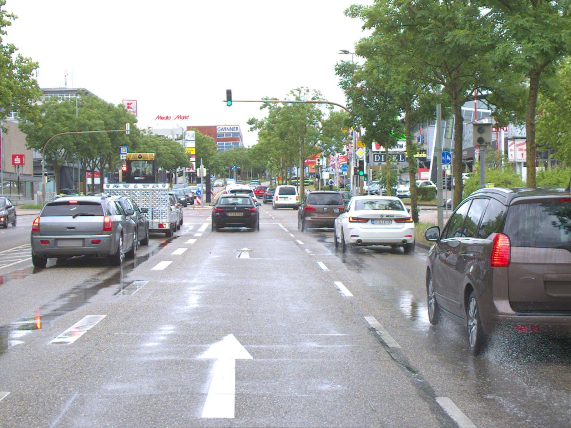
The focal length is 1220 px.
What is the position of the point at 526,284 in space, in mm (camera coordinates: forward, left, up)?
(10746, -2111, -610)

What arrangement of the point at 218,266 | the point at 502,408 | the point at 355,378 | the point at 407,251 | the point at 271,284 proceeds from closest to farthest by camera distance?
the point at 502,408, the point at 355,378, the point at 271,284, the point at 218,266, the point at 407,251

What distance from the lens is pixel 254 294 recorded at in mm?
18466

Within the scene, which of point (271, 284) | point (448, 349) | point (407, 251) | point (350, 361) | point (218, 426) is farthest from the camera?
point (407, 251)

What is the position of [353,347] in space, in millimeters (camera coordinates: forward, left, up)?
(12417, -693, -1344)

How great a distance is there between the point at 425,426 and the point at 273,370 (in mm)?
2728

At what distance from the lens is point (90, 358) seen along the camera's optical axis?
36.9 feet

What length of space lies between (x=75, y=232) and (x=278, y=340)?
41.6 ft

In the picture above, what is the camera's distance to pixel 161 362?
11.1 metres

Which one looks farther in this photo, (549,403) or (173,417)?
(549,403)

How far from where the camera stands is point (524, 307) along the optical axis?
10720mm

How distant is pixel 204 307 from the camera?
53.3 ft

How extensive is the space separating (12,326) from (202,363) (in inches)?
160

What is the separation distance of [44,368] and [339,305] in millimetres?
6615

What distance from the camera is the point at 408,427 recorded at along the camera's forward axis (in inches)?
323

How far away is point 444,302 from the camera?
14113 millimetres

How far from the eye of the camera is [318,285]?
20068 millimetres

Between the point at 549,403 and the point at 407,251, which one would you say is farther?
the point at 407,251

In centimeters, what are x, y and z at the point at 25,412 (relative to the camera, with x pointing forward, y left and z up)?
(849, 181, -138)

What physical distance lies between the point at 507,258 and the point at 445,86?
25.3 metres

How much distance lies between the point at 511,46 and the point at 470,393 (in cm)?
1439

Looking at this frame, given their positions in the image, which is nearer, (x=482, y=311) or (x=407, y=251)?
(x=482, y=311)

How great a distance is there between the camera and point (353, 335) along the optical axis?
13.2 metres
